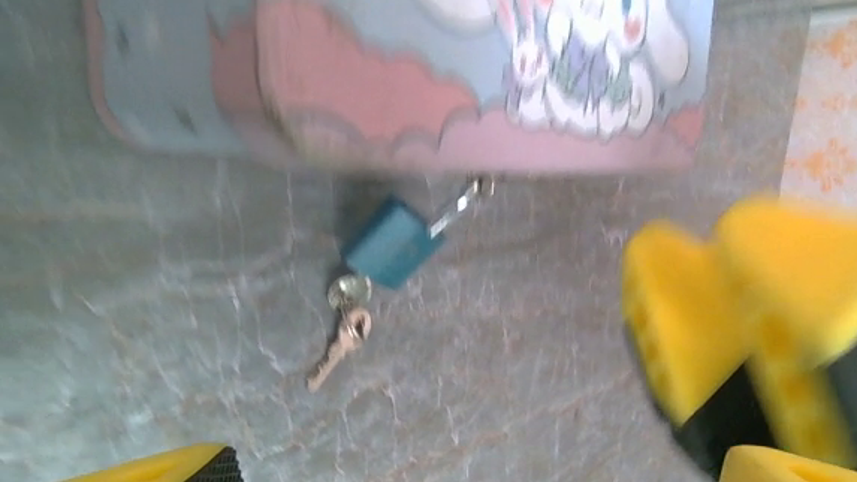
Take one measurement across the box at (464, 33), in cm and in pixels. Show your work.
Actual span ≈ 18.1 cm
Edge pixels: (88, 33), (709, 33)
Span in the image = 709 - 88 = 621 px
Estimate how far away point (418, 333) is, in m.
0.219
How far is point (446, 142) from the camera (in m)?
0.109
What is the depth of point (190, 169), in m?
0.148
